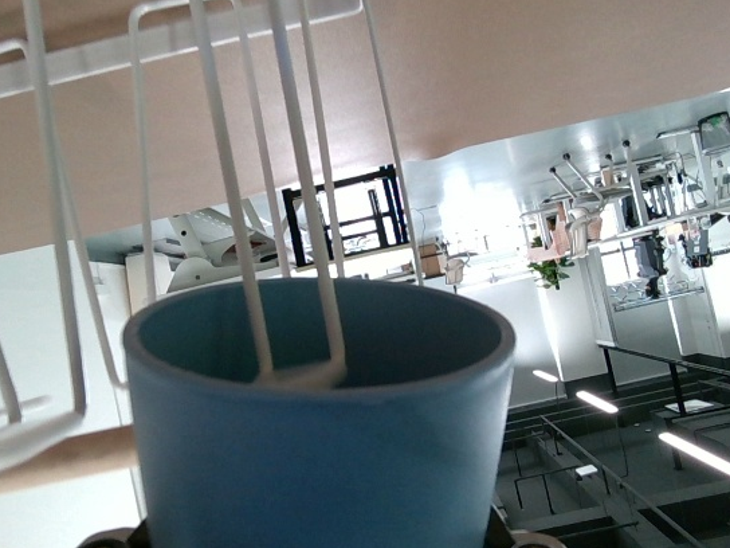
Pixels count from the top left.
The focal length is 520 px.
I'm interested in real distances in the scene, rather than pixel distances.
Input: dist the spot at pixel (332,155) to the spot at pixel (344,132)?
Output: Around 5.7 centimeters.
Input: Please give distance of the spot at pixel (463,40) from the spot at pixel (400,118).
Output: Around 11.1 centimeters.
Input: Tell me the distance between the spot at pixel (2,443) and the spot at pixel (381,451).
Output: Around 9.9 centimeters.
Input: 88 centimeters: is the spot at pixel (725,49) farther than that from the camera? Write 1 for yes and 0 for no.
Output: 0
Input: For this image, is the spot at pixel (463,40) less than 50 centimeters away from the camera? Write 1 for yes and 0 for no.
Output: 1
